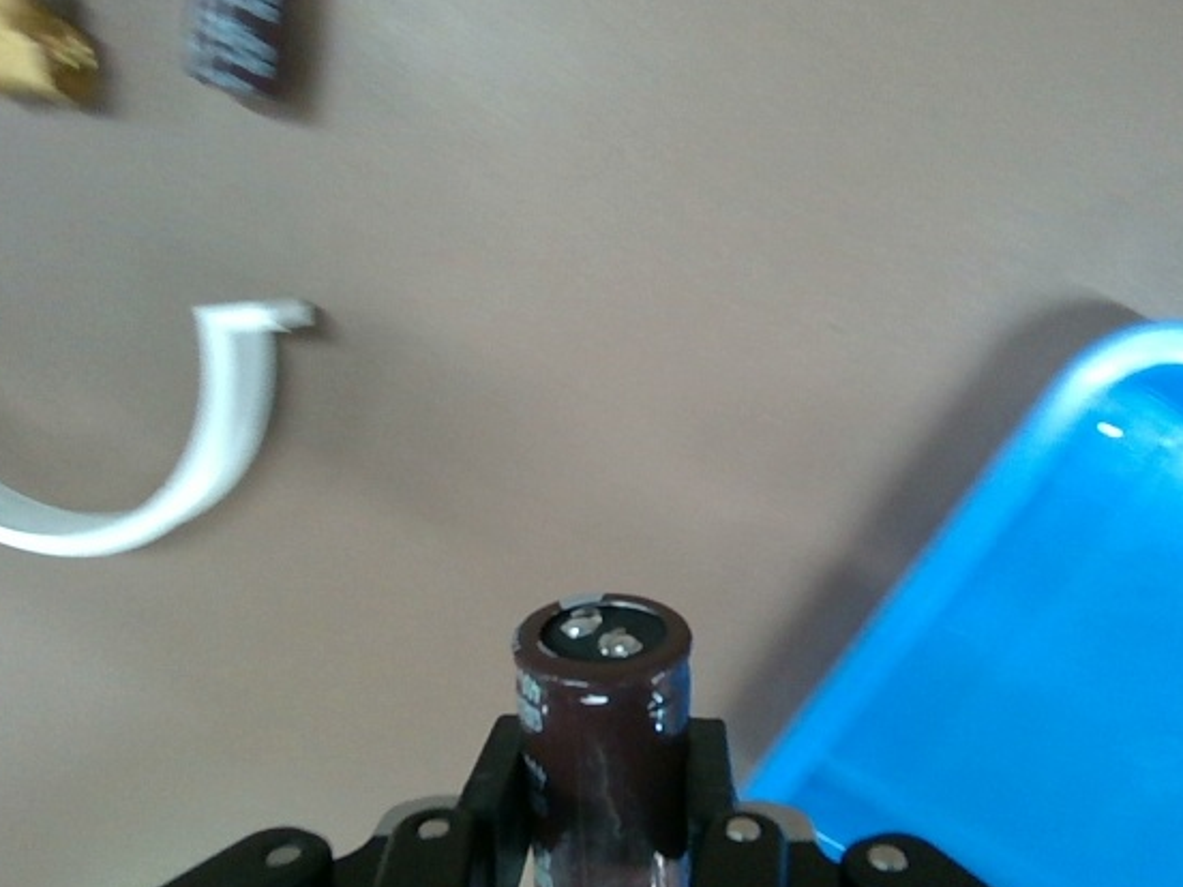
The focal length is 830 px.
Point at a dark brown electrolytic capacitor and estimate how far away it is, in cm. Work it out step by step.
Position in the image: (603, 675)
Opposite edges: (532, 785), (684, 785)
Size in pixels = 684 - 532 = 152 px
True size ~ 2.5 cm
Distance = focal length * true size / size in pixels = 830 * 2.5 / 152 = 13.7 cm
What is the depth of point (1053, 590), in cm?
30.8
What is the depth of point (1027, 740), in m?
0.326
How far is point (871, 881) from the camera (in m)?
0.105
